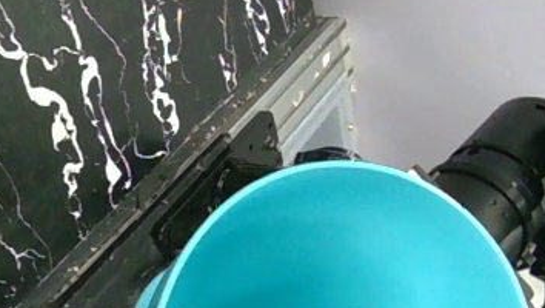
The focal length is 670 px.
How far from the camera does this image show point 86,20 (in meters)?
0.450

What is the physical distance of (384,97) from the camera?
0.829 m

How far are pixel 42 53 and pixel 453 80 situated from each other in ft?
1.626

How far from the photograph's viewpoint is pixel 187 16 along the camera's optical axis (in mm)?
548

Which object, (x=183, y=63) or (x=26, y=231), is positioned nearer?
(x=26, y=231)

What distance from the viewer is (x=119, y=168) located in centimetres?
48.8

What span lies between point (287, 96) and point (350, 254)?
1.819 feet

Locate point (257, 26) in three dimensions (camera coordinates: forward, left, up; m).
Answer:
(0.650, 0.017, 0.118)

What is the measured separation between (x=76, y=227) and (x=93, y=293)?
57 mm

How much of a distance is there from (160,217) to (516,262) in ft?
0.943

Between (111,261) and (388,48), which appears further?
(388,48)

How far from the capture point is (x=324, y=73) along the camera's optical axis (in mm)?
778

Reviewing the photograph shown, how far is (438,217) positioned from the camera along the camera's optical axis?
0.146 m

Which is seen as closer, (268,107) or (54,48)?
(54,48)

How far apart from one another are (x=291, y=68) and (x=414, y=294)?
0.567 m

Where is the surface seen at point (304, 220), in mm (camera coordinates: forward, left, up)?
(154, -7, -15)

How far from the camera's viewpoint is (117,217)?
492mm

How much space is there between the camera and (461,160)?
13.90 inches

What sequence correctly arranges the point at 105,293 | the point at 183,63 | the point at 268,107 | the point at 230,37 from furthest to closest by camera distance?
the point at 268,107
the point at 230,37
the point at 183,63
the point at 105,293

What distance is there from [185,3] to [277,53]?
0.161 m

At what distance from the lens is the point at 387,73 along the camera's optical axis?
0.807 metres

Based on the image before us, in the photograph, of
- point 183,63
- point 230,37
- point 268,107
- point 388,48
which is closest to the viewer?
point 183,63

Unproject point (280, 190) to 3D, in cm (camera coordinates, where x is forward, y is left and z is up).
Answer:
(14.2, -0.1, -0.8)
